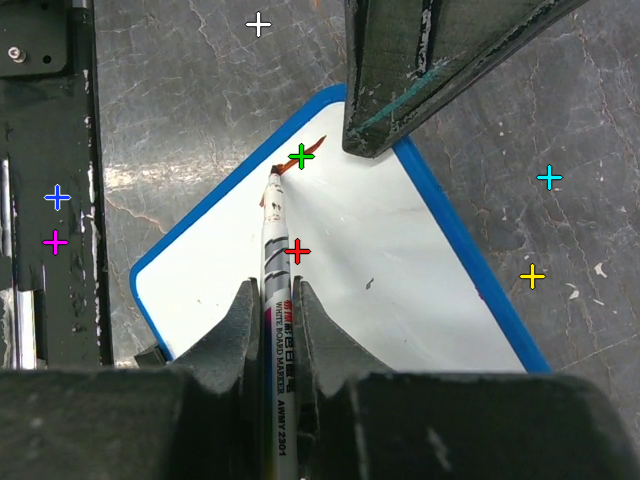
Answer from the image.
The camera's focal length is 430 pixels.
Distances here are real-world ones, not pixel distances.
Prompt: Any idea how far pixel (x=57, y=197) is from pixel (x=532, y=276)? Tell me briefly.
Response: Straight-line distance, pixel (x=57, y=197) to pixel (x=532, y=276): 34.5 cm.

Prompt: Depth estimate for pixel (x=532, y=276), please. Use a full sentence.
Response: The camera sees pixel (x=532, y=276) at a depth of 31.7 cm.

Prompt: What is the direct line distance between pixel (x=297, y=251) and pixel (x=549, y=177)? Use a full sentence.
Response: As the crow flies, pixel (x=297, y=251) to pixel (x=549, y=177) is 22.0 cm.

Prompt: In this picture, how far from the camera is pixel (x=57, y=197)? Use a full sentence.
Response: From the viewpoint of this photo, pixel (x=57, y=197) is 29.9 cm away.

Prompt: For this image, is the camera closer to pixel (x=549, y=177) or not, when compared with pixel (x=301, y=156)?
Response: No.

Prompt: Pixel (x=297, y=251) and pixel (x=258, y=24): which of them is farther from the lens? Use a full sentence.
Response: Of pixel (x=297, y=251) and pixel (x=258, y=24), the one with the larger depth is pixel (x=258, y=24).

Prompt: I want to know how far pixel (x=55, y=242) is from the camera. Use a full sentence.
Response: The camera is separated from pixel (x=55, y=242) by 29.7 cm.

